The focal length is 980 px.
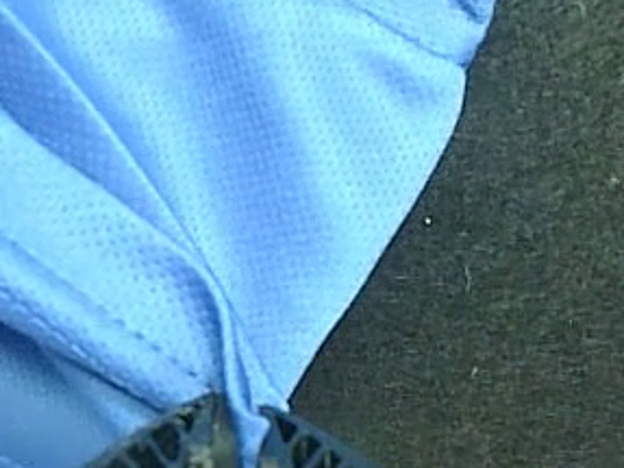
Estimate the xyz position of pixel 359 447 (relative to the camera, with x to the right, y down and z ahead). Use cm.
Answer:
(1.0, 4.3, 19.5)

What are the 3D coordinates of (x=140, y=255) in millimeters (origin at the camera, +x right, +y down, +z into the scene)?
(-26, 3, 149)

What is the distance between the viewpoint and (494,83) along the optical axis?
0.584 ft

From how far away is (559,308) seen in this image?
0.190 m

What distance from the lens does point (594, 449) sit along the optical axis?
0.651 ft

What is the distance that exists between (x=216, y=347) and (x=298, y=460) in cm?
3.3

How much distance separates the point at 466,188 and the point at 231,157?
50 mm

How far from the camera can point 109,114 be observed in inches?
6.00

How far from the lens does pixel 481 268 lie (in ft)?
0.614

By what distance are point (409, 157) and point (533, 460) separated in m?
0.078

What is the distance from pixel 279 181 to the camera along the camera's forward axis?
0.154 meters

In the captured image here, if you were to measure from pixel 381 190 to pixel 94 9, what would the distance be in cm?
5.2

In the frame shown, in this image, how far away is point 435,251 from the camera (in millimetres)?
185

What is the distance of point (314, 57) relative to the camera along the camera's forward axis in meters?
0.154

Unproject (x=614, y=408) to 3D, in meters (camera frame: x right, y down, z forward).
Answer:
(0.061, 0.035, 0.196)

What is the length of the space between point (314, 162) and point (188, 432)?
0.049 meters

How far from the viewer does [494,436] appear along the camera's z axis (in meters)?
0.197
